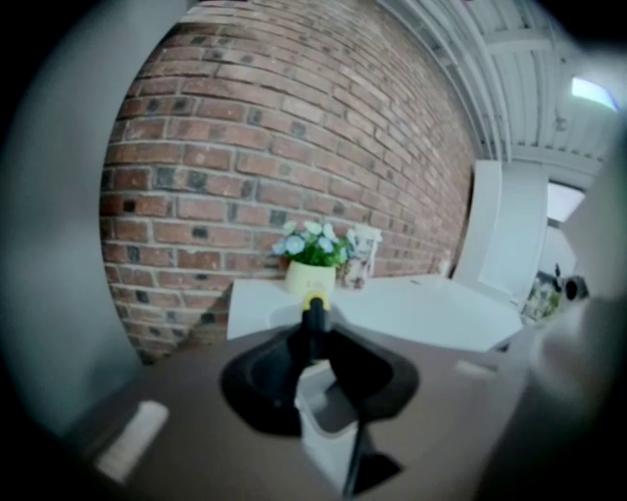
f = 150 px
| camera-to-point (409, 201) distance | 55.8 centimeters |
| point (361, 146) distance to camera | 38.7 centimeters |
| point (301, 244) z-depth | 29.5 centimeters |
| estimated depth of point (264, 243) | 35.5 centimeters |
